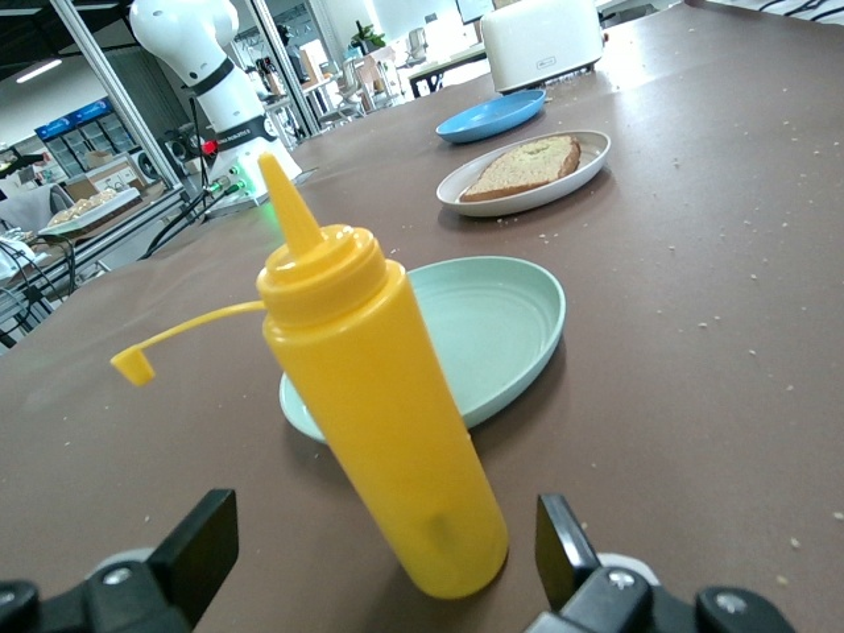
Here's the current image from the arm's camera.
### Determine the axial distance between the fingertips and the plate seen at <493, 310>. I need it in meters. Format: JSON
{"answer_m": 0.211}

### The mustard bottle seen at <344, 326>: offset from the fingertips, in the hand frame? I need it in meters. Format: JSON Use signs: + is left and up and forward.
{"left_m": 0.011, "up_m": 0.060, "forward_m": -0.018}

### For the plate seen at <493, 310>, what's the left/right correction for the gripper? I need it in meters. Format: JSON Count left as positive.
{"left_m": -0.062}

